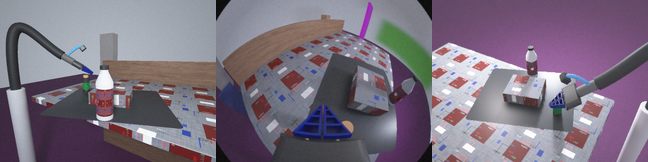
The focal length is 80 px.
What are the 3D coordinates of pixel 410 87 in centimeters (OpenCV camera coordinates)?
(33.3, 2.4, 15.8)

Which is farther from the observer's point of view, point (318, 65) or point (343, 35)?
point (343, 35)

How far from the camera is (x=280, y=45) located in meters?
0.387

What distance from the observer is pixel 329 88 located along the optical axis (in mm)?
295

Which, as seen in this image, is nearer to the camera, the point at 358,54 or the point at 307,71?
the point at 307,71

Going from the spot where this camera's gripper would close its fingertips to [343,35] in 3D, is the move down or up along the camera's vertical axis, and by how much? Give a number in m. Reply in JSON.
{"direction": "up", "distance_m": 0.576}

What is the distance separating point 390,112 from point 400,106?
169.2 centimetres

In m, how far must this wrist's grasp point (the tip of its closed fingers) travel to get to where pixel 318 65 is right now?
0.269

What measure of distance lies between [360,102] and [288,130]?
0.237 metres

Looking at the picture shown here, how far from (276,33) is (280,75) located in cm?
24.9

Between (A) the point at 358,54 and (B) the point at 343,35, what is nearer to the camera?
(A) the point at 358,54

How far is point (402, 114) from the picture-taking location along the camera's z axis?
0.906 meters

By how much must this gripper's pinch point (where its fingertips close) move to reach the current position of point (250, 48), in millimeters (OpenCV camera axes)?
(-365, -216, 94)

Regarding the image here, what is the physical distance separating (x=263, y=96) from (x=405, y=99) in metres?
2.589

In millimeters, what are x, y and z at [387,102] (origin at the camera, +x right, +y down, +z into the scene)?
(233, 79, 209)

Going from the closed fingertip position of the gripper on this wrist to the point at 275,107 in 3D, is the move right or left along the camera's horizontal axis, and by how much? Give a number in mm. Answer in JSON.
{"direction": "left", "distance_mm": 170}

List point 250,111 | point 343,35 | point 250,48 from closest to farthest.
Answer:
point 250,111 → point 250,48 → point 343,35

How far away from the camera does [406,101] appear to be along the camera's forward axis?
3.674 ft

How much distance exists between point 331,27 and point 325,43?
310 mm

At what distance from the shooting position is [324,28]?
0.602 m

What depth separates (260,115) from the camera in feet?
0.626

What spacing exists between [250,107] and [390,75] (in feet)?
2.682

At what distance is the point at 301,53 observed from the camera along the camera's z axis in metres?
0.438

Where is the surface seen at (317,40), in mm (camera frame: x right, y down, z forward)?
(-54, -335, 576)

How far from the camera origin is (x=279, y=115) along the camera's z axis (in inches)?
8.17

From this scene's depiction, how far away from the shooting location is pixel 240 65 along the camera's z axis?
0.713 feet

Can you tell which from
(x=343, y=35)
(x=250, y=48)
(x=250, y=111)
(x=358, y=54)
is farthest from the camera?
(x=343, y=35)
